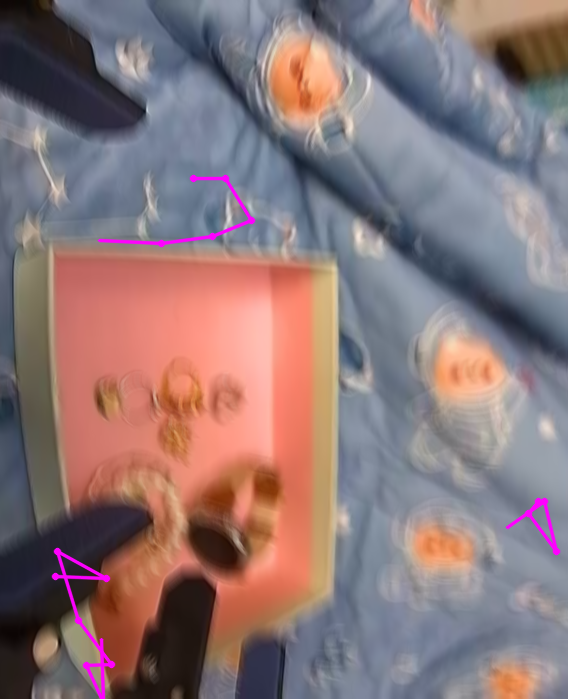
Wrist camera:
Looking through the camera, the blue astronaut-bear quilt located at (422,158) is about twenty-five centimetres away.
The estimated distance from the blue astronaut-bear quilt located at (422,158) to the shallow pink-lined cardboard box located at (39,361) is twenty-one centimetres.
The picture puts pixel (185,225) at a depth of twenty-three centimetres.
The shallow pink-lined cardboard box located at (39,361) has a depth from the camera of sixteen centimetres.
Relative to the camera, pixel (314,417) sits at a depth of twenty-seven centimetres.
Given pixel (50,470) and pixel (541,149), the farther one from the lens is pixel (541,149).
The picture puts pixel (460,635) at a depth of thirty-seven centimetres.
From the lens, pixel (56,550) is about eight centimetres away.
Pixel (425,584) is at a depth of thirty-five centimetres.
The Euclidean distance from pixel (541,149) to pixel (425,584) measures thirty-five centimetres.
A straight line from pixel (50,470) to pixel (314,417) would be fifteen centimetres long.
